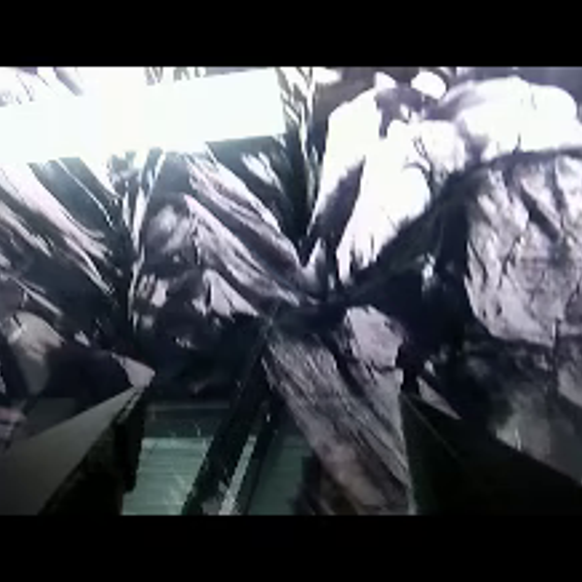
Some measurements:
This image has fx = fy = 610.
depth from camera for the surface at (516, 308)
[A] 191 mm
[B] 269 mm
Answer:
[B]
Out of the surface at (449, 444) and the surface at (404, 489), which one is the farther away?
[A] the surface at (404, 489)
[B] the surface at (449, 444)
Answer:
[A]
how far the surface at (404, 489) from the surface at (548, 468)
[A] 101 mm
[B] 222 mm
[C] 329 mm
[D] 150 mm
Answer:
[B]
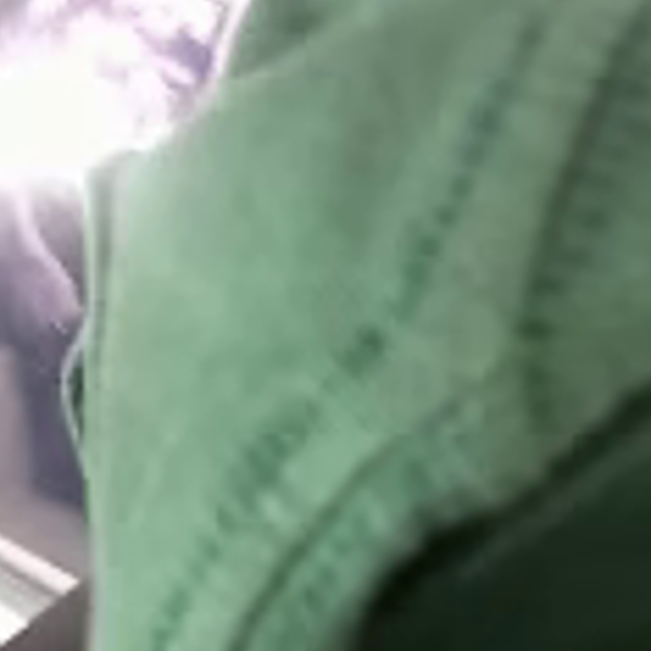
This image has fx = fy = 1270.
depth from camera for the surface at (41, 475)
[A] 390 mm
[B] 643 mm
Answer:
[B]
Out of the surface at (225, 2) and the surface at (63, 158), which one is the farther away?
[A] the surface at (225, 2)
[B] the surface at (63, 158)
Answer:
[B]
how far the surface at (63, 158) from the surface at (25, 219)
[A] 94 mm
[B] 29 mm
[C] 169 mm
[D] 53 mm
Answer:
[D]
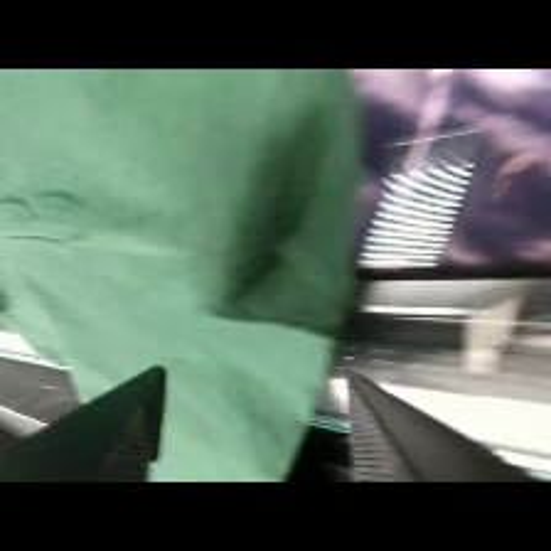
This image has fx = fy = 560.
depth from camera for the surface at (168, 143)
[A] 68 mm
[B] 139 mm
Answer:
[B]
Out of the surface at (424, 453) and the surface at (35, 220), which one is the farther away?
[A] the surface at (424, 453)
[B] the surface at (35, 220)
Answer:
[B]
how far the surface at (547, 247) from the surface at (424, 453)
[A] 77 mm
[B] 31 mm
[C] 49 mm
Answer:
[C]
